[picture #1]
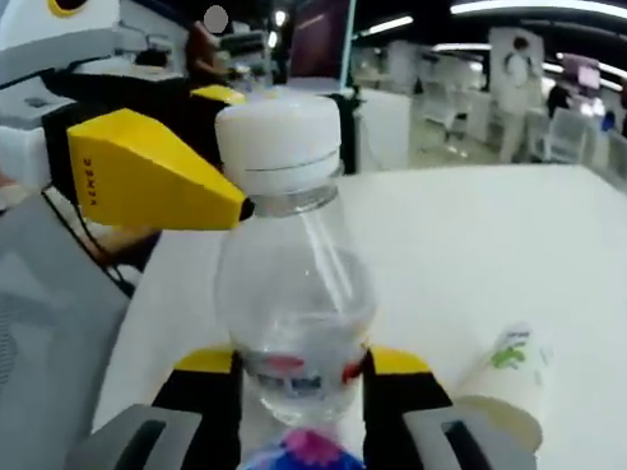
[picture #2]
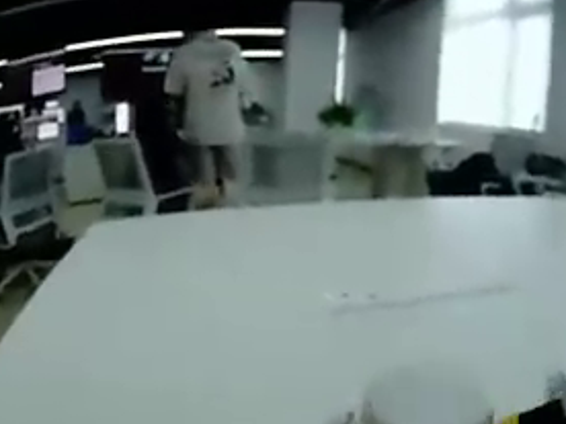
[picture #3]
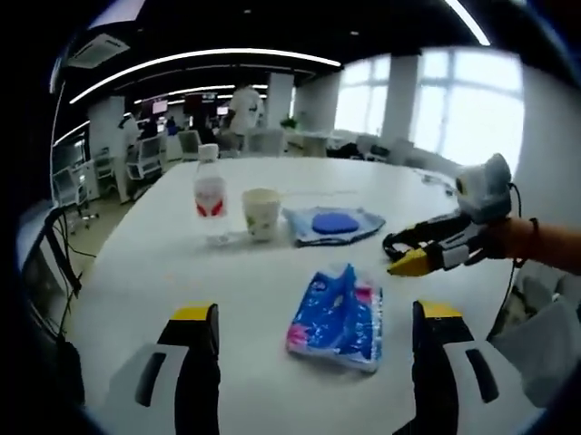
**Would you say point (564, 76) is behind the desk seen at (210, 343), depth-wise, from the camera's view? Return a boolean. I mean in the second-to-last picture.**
True

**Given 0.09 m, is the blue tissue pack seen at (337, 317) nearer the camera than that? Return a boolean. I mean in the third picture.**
False

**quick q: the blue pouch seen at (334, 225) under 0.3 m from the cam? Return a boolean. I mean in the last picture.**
False

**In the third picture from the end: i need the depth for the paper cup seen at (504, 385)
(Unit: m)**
0.092 m

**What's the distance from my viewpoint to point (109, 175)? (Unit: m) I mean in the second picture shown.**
2.339 m

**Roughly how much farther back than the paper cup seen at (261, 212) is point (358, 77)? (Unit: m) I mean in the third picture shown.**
2.881 m

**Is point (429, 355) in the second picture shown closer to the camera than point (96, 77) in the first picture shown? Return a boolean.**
False

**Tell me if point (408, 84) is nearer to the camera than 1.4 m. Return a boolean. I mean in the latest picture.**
False

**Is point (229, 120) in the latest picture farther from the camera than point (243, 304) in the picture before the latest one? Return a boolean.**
True

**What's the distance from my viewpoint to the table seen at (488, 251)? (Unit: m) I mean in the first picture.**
0.273 m

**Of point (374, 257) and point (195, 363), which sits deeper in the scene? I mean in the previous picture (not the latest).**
Point (374, 257)

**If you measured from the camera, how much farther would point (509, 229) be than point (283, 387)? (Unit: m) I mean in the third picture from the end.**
0.216 m

